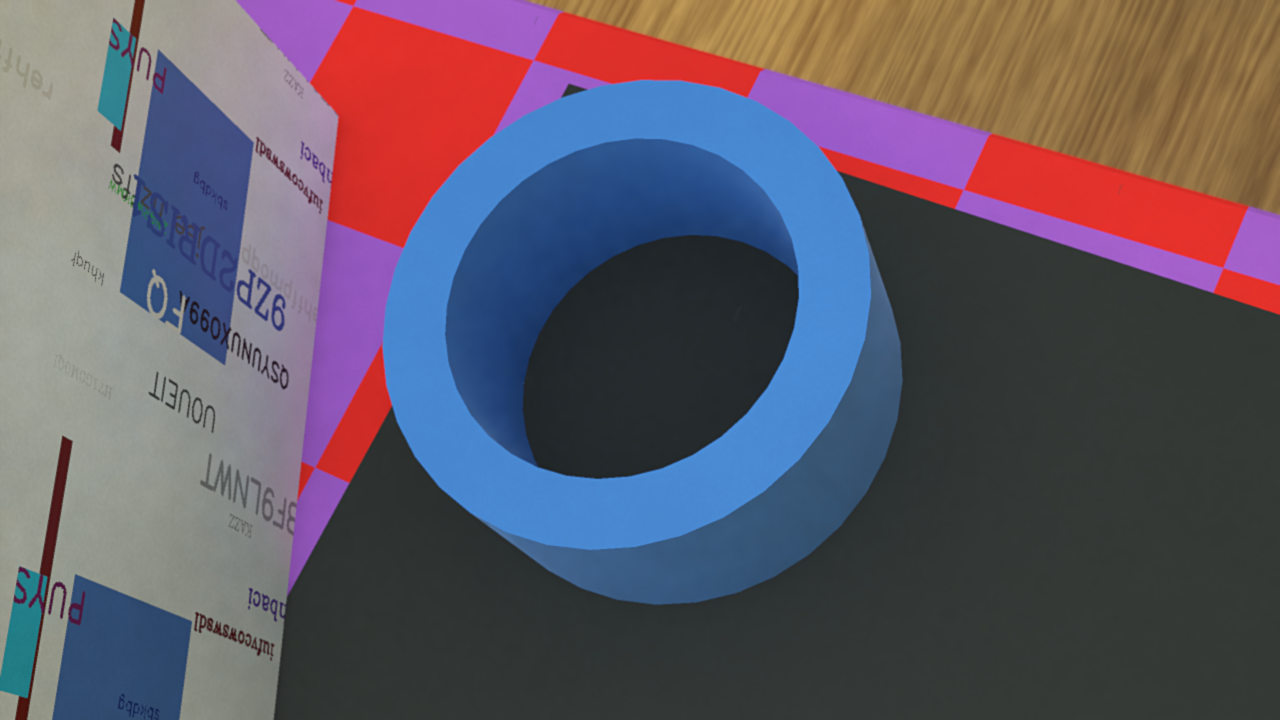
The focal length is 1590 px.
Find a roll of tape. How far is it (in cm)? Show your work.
Location: (584, 215)
Endpoints: (450, 175), (860, 498)
Size in the image = sqrt((860 - 450)**2 + (498 - 175)**2) = 522 px
True size ~ 11.4 cm
Distance = focal length * true size / size in the image = 1590 * 11.4 / 522 = 34.7 cm
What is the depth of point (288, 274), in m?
0.39
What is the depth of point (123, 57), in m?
0.33
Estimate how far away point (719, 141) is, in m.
0.33
